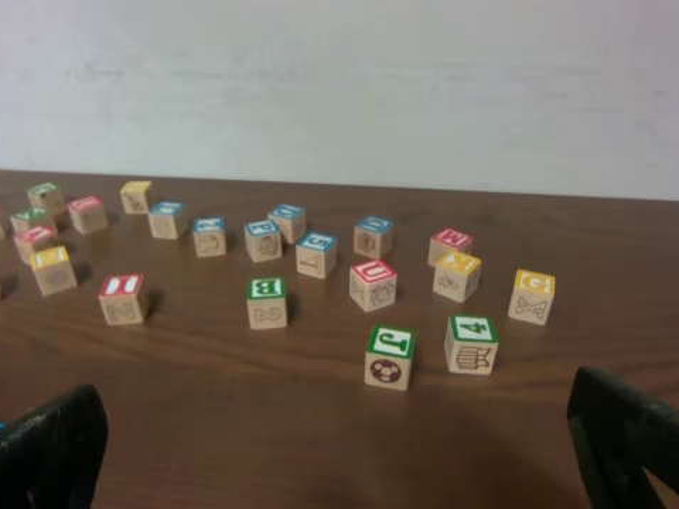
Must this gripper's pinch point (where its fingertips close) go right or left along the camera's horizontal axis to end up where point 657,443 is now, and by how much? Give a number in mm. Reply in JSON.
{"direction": "right", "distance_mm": 52}

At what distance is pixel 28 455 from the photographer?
0.069 meters

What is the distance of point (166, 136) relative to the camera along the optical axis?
624mm

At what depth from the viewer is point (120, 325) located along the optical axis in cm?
37.3

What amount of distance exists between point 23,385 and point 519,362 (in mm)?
361

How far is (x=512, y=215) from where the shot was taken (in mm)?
552

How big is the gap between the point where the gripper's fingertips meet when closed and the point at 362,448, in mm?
204

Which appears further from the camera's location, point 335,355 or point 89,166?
point 89,166

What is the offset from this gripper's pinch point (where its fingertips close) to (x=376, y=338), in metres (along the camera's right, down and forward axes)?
(0.029, 0.024, 0.225)

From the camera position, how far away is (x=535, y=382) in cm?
32.7

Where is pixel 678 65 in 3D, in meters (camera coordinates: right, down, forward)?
(0.380, -0.212, 0.521)

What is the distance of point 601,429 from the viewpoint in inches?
3.33

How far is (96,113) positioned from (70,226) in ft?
0.626

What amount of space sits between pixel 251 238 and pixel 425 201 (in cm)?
24.2

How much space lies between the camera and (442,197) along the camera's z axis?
0.595m

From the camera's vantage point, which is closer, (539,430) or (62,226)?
(539,430)

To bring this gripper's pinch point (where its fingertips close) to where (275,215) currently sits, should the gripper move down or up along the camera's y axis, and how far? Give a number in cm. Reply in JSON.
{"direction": "up", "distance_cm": 7.5}

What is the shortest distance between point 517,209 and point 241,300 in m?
0.354

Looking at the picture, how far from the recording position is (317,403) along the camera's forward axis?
309 mm

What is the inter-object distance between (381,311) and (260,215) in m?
0.224

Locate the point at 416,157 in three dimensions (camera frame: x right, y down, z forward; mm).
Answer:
(100, -127, 603)

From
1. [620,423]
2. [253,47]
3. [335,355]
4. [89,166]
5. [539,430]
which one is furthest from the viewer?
[89,166]

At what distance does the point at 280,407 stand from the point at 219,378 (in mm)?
54

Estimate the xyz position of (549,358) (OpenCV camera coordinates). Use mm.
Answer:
(157, 78, 347)

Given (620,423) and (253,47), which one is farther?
(253,47)

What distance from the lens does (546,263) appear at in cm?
45.9

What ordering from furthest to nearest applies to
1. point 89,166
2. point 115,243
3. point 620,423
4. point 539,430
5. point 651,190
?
point 89,166 → point 651,190 → point 115,243 → point 539,430 → point 620,423
